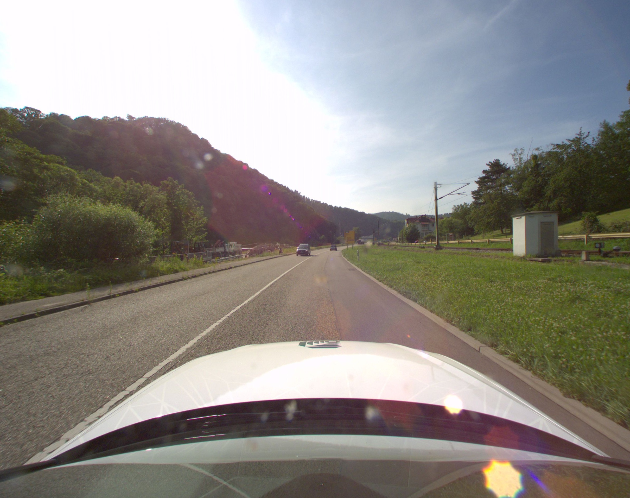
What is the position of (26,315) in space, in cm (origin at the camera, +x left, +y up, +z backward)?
(617, -141, -545)

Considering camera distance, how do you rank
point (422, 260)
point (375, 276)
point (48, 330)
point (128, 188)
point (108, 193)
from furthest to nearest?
1. point (128, 188)
2. point (108, 193)
3. point (422, 260)
4. point (375, 276)
5. point (48, 330)

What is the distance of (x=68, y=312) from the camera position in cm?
601

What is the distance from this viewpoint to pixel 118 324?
509 centimetres

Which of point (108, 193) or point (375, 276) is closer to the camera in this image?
point (375, 276)

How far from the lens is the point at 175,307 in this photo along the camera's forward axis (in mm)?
6494

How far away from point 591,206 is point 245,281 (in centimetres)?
6032

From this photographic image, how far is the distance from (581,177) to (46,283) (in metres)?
61.2

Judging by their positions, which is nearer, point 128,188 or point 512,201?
point 128,188

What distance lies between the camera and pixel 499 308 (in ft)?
16.8

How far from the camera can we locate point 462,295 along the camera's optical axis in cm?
645

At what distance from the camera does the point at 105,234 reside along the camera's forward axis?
1197 cm

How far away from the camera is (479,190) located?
2513 inches

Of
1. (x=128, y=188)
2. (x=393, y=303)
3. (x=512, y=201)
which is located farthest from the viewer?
(x=512, y=201)

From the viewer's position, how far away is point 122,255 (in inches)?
502

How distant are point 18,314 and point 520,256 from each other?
20.8 m

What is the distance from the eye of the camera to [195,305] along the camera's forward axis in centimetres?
670

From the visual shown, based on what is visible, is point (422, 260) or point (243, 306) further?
point (422, 260)

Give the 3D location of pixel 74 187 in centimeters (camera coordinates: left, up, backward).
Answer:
(2104, 533, -2204)

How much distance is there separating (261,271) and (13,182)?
1670 cm

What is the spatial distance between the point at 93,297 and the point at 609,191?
5971 cm

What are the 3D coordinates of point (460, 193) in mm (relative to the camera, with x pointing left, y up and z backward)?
(-16282, 6138, -28038)

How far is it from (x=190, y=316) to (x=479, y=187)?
73.3 metres
